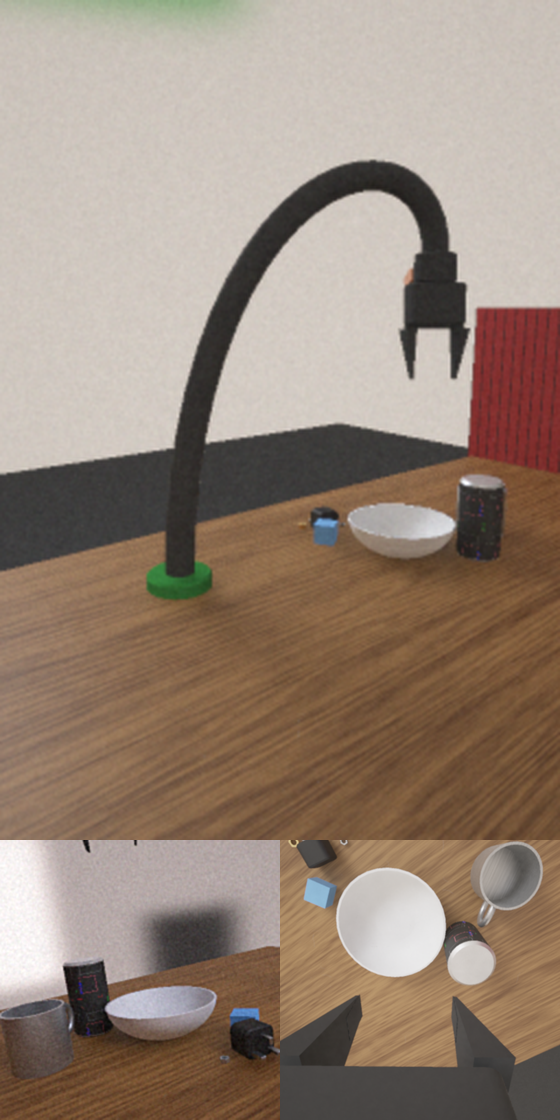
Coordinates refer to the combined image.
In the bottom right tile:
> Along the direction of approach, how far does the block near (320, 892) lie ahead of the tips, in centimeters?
23.8 cm
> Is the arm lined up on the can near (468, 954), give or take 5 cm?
no
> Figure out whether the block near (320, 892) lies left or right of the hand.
left
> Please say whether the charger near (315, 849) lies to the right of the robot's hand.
no
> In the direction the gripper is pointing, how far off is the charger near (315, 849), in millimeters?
230 mm
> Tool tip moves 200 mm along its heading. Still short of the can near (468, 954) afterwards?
no
